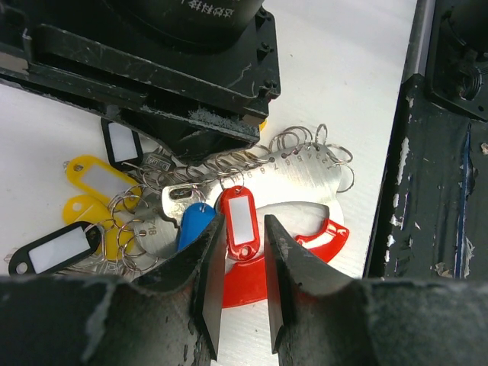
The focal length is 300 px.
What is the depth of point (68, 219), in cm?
17.5
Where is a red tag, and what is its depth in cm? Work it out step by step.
Location: (238, 206)
Edge pixels: (233, 187), (248, 259)
Span in the image = sqrt((248 - 233)^2 + (259 - 187)^2) = 74 px
Physical span ≈ 4.8 cm
Depth = focal length * physical span / span in the image = 300 * 4.8 / 74 = 19.5 cm
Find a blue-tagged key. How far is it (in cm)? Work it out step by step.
Location: (199, 215)
Edge pixels: (178, 240), (207, 204)
Span in the image = sqrt((207 - 178)^2 + (240 - 204)^2) = 46 px
Physical span ≈ 2.7 cm
Depth = focal length * physical span / span in the image = 300 * 2.7 / 46 = 17.6 cm
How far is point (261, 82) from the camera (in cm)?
11.0
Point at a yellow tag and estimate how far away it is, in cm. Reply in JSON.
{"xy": [81, 207], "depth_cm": 17.8}
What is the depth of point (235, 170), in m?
0.21
